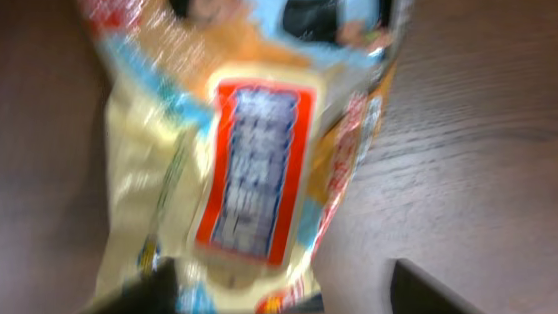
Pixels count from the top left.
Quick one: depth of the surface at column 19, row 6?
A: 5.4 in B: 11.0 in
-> A
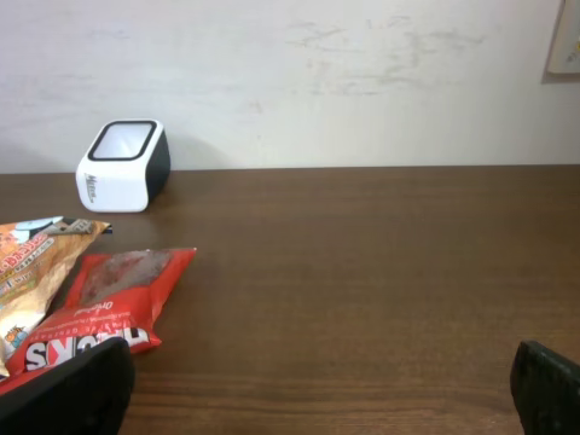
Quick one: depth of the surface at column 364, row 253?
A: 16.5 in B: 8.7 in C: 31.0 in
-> A
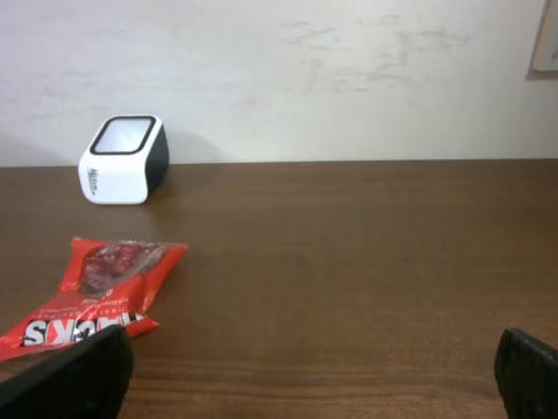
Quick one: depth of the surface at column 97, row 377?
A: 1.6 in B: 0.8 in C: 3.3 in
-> C
